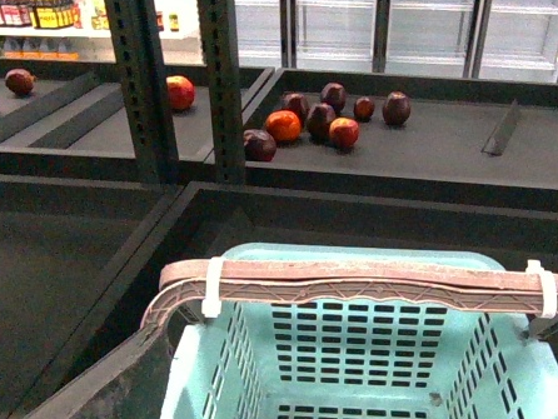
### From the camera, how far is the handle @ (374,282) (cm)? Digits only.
28.6

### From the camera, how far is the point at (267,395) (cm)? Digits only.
57.8

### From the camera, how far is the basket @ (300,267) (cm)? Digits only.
29.8

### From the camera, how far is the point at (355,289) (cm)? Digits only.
28.9

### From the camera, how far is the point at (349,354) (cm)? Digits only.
54.7

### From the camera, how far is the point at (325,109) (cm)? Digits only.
132.1

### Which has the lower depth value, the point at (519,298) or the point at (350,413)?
point at (519,298)

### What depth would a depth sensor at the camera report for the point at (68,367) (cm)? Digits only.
56.4

